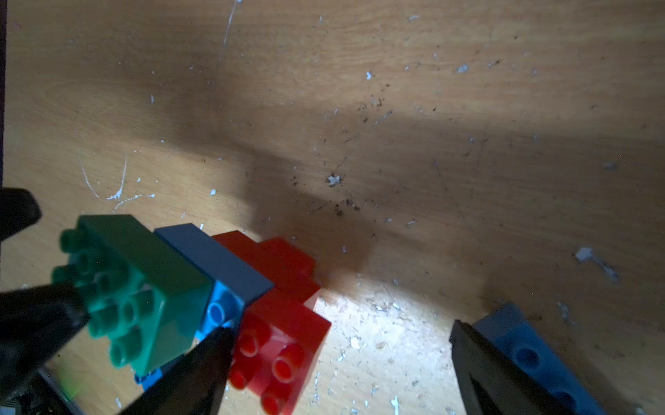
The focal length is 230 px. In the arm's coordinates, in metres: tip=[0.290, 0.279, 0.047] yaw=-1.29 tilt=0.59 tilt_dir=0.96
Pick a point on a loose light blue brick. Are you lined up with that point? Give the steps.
Loose light blue brick: at (532, 355)
Spot straight below the gripper: (336, 338)
Error right in the picture: about 0.069 m
Error up in the picture: about 0.001 m
Picture right, in the arm's axes = (cos(yaw), sin(yaw)) = (cos(-1.29), sin(-1.29)) = (0.277, -0.961)
Picture up, in the arm's axes = (-sin(yaw), cos(yaw)) = (0.961, 0.277)
Move = error right * picture right + error up * picture up = 0.069 * (0.277, -0.961) + 0.001 * (0.961, 0.277) = (0.020, -0.066) m
Target = tip + move = (0.290, 0.279) + (0.020, -0.066) = (0.310, 0.213) m
Distance to move = sqrt(0.020^2 + (-0.066)^2) = 0.069 m
Lined up (within 0.02 m)? 0.069 >= 0.02, so no
